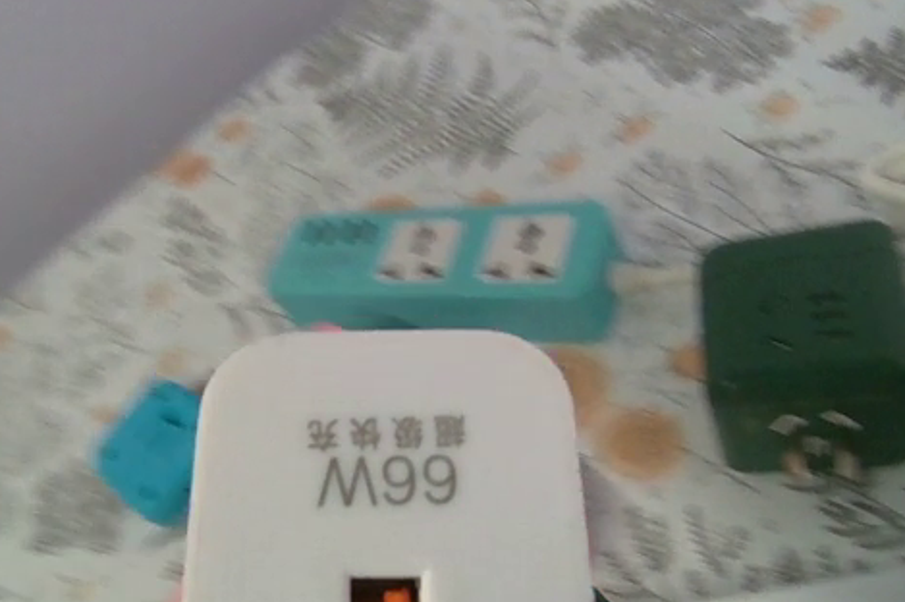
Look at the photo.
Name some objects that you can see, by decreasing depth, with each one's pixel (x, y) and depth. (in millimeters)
small blue block: [145, 458]; 380 mm
teal power strip: [537, 271]; 322 mm

